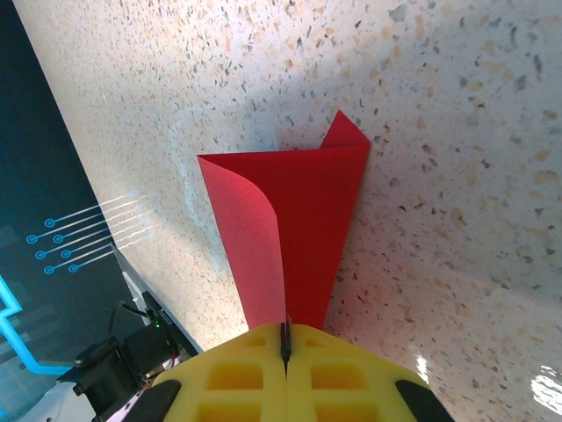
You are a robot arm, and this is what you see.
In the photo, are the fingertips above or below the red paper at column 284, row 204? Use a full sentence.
In the photo, the fingertips are below the red paper at column 284, row 204.

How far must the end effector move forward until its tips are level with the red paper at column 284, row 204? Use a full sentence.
Along the gripper's pointing direction, the red paper at column 284, row 204 lies ahead of the fingertips by 2.3 cm.

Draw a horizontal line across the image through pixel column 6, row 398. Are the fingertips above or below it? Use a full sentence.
The fingertips appear above pixel column 6, row 398 in the image.

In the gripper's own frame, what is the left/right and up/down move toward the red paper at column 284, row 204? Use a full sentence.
To line the gripper up with the red paper at column 284, row 204 in its own frame, it should move 0.1 cm left and 3.1 cm up.

